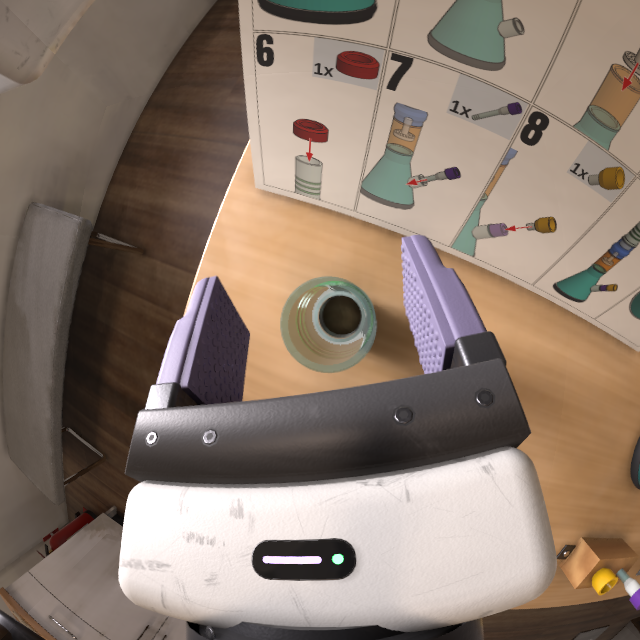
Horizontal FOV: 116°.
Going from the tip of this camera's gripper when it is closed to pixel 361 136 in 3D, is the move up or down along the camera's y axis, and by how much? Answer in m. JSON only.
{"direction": "up", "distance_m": 0.104}

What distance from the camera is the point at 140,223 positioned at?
3.814ft

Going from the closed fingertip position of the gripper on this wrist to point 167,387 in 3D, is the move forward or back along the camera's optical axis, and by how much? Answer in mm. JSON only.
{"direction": "back", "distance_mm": 45}

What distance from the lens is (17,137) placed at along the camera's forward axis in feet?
2.000

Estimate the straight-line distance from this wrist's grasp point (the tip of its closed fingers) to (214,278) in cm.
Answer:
4.2

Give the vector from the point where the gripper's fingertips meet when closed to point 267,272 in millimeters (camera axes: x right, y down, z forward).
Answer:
(-43, -28, 130)

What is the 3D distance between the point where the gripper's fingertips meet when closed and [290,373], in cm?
14.7

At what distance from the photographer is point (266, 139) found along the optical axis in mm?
203

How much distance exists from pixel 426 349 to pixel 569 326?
232mm

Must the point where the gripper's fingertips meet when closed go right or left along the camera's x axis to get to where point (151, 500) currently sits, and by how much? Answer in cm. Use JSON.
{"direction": "left", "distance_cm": 3.7}

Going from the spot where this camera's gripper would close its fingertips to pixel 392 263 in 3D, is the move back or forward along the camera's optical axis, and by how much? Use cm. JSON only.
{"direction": "forward", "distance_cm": 11.7}

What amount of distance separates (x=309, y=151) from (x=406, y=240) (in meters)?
0.134

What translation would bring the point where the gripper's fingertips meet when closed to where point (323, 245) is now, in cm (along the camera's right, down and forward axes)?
(0.4, -4.9, 12.3)

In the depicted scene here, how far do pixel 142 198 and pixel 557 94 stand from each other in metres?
1.446

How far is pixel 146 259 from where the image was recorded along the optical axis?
1.165 m

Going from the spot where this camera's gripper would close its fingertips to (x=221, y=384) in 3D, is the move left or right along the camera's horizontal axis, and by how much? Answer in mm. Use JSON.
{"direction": "left", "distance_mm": 34}

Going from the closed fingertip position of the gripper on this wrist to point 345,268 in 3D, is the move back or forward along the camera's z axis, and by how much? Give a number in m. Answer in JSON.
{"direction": "forward", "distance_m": 0.122}

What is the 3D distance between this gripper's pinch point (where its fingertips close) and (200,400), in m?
0.065

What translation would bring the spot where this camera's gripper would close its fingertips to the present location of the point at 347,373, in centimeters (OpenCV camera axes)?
(2.4, 5.6, 12.6)

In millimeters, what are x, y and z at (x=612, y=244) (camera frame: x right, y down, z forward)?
(205, -53, 149)
